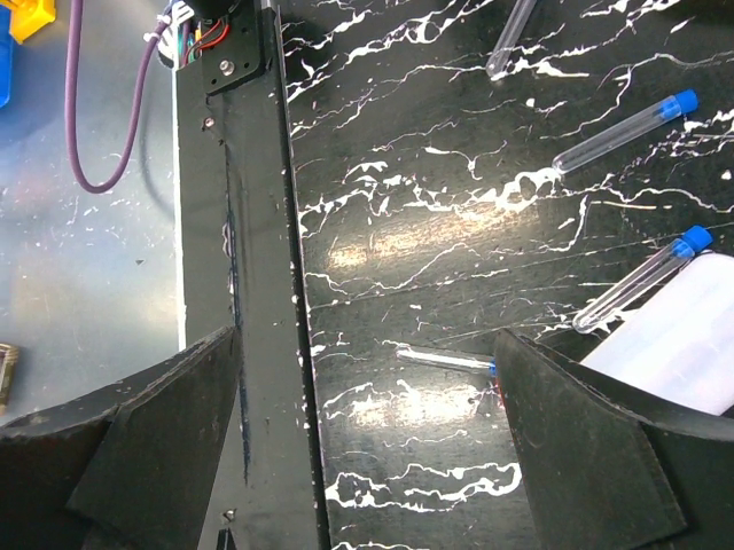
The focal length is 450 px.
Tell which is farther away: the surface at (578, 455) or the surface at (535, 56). The surface at (535, 56).
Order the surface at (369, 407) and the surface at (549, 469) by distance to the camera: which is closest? The surface at (549, 469).
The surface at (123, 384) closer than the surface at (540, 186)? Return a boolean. True
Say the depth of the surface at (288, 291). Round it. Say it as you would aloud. Fourteen inches.
